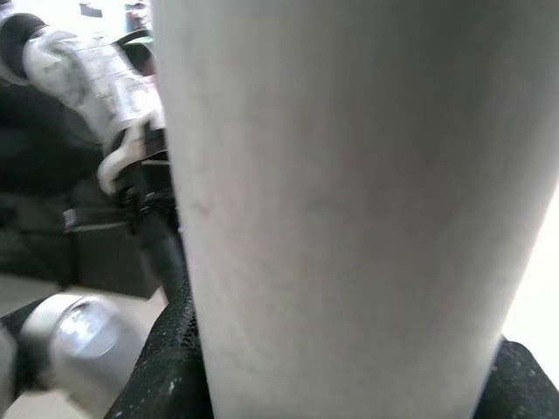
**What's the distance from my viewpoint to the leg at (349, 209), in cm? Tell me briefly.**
Seen from the camera, the leg at (349, 209) lies at a depth of 4.7 centimeters.

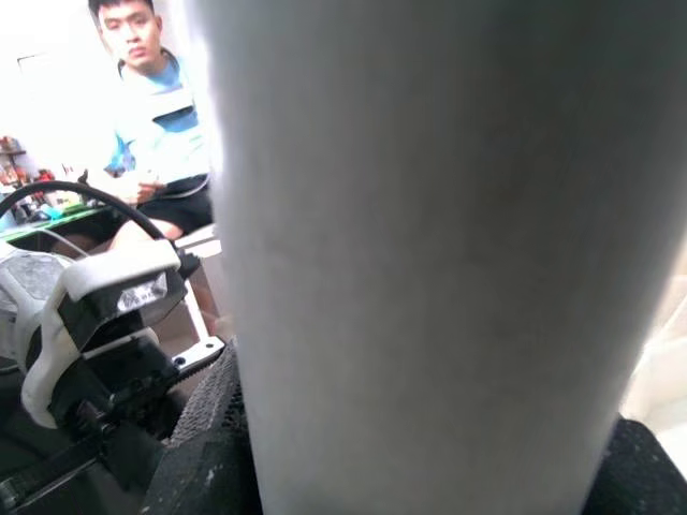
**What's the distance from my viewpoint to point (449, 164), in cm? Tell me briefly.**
Seen from the camera, point (449, 164) lies at a depth of 4.2 centimeters.

